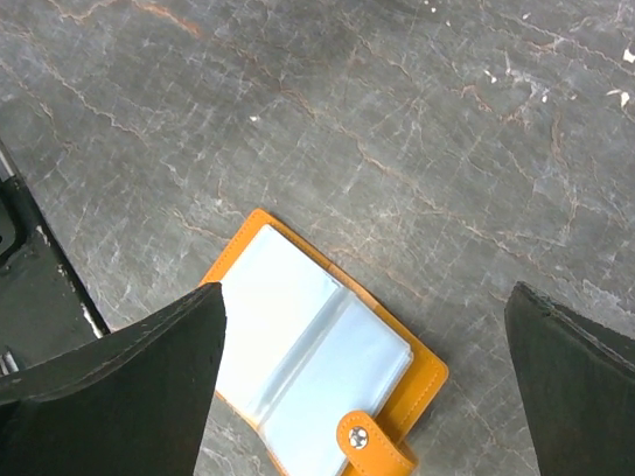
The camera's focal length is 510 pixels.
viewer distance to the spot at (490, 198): 10.9 inches
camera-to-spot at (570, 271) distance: 10.1 inches
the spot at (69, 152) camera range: 14.9 inches
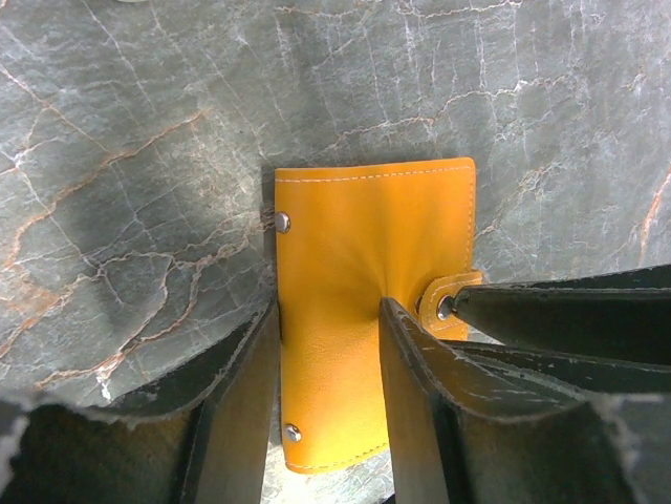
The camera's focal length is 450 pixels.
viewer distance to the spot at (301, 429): 6.2 inches
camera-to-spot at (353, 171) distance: 5.5 inches
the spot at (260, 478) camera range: 4.2 inches
